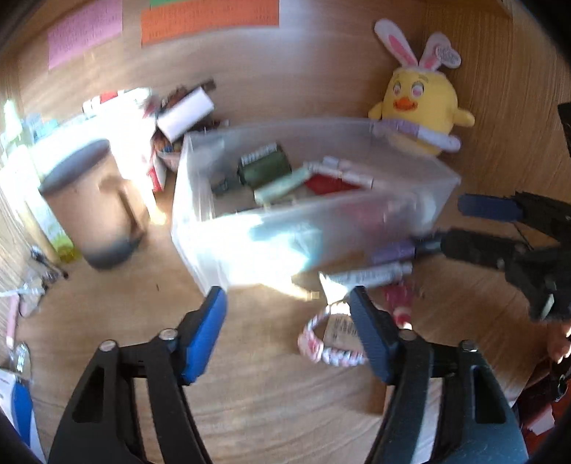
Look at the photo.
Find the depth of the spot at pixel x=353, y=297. 0.099 m or so.
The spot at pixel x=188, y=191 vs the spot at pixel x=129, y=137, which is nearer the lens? The spot at pixel x=188, y=191 is the nearer one.
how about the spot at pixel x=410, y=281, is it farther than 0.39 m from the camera no
